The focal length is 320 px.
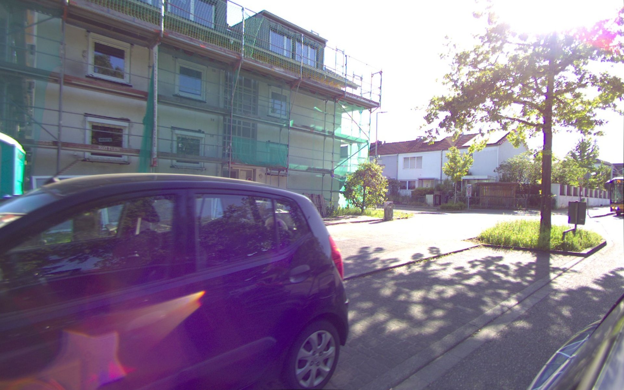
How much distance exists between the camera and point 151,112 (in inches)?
444

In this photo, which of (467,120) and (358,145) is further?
(358,145)

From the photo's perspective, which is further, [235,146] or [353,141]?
[353,141]

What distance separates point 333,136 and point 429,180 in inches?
950

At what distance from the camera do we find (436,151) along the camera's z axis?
128ft

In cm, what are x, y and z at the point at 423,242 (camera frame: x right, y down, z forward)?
(309, 131, 857)

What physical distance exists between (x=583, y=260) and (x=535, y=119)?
7.38 metres

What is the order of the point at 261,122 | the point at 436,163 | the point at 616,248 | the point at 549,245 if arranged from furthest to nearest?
the point at 436,163 → the point at 261,122 → the point at 616,248 → the point at 549,245

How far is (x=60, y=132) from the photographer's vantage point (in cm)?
995

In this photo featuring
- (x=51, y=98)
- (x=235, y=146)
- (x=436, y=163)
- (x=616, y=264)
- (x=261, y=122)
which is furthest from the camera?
(x=436, y=163)

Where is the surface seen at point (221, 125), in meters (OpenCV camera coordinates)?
(-3.79, -2.79, 14.20)

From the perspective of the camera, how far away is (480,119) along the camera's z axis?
1215 centimetres

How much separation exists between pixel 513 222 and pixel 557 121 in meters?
3.50

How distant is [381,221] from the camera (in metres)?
13.3

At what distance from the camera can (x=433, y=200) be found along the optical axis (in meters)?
31.2

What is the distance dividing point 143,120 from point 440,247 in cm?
1025

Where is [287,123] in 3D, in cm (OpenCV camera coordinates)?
(-96, -312, 1544)

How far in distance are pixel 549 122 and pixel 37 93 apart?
624 inches

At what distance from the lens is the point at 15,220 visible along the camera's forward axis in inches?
55.3

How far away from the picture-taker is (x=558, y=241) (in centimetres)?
855

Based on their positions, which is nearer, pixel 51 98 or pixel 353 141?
pixel 51 98

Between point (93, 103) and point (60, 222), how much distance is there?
1188 cm

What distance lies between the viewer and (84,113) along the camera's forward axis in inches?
435
